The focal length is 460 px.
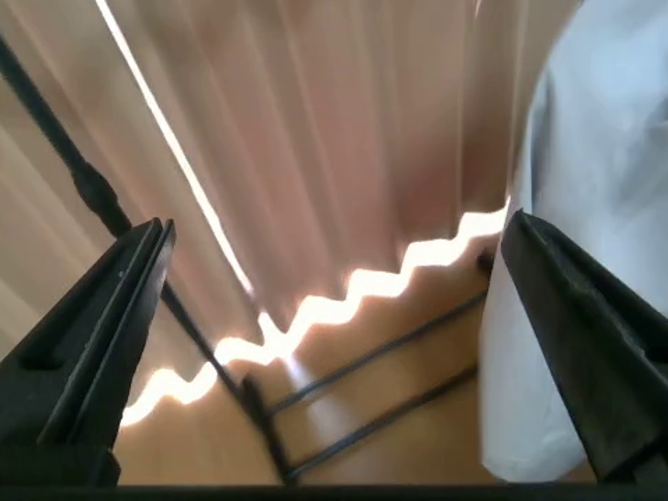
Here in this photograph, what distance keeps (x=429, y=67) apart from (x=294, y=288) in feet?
1.978

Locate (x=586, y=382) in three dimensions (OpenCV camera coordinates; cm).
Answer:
(7.8, 4.1, 14.5)

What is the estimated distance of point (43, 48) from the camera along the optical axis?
2.008 ft

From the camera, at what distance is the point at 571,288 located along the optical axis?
0.504ft

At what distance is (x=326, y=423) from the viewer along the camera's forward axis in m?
1.101

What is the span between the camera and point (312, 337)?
1259 mm

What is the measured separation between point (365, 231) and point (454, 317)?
13.57 inches

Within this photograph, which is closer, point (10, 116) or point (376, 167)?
point (10, 116)

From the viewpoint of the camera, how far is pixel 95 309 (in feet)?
0.458

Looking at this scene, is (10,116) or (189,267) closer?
(10,116)

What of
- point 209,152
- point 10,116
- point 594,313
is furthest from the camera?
point 209,152

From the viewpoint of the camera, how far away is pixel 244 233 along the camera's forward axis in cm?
97.5

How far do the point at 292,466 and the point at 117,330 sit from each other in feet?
3.360

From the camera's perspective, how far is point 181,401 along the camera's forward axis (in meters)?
1.192

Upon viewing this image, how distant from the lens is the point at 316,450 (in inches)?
41.83

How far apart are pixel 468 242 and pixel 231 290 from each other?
709mm

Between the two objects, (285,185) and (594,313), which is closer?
(594,313)

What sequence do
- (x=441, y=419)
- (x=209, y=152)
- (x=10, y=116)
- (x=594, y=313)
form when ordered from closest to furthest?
(x=594, y=313)
(x=10, y=116)
(x=209, y=152)
(x=441, y=419)

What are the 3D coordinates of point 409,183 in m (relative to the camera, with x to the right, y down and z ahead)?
(0.181, -0.165, 1.116)

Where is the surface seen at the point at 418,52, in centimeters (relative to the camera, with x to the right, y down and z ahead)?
(16.5, -39.4, 90.6)

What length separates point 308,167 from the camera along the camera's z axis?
0.944 m

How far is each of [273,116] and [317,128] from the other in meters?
0.103

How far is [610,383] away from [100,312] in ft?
0.505
